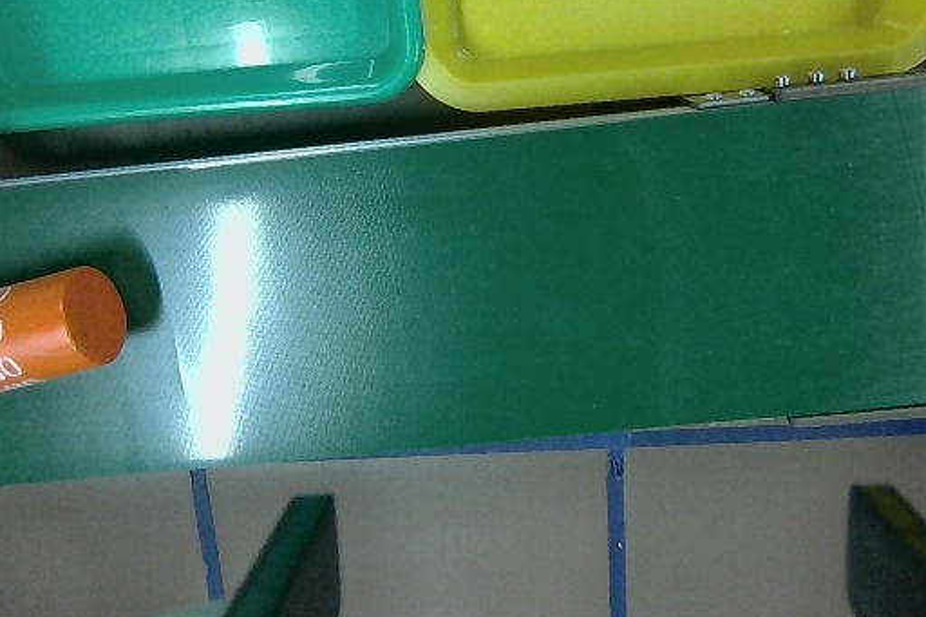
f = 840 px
Query: How far from the tips of my gripper is the plain orange cylinder?
Options: 8 inches | 4 inches | 6 inches | 12 inches
Result: 12 inches
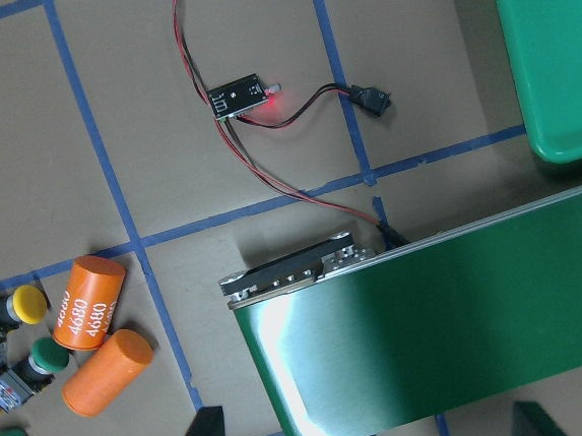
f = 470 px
Query: How far from the tips of my gripper is the yellow button?
Options: 33 inches | 17 inches | 65 inches
Result: 17 inches
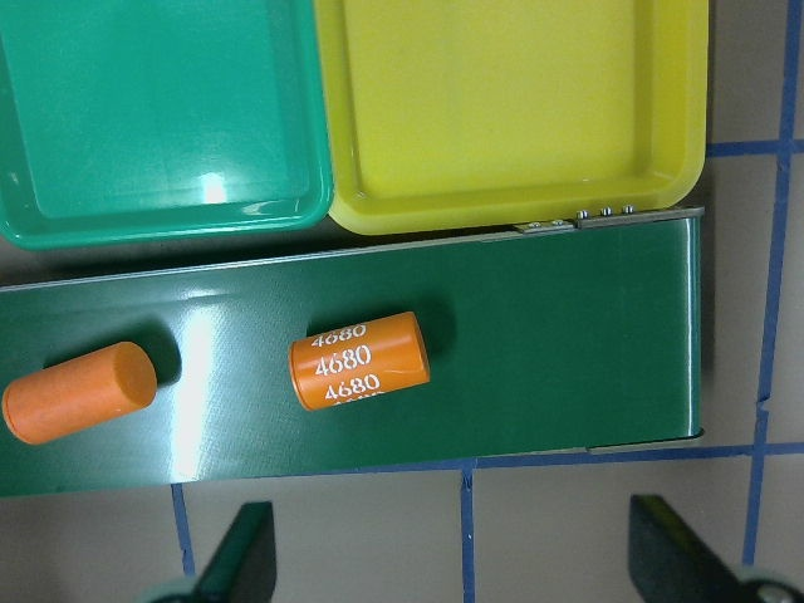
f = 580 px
Query: How far from the tips of my gripper is the plain orange cylinder seen at (107,383)?
Options: 8 inches | 17 inches | 11 inches | 25 inches
Result: 11 inches
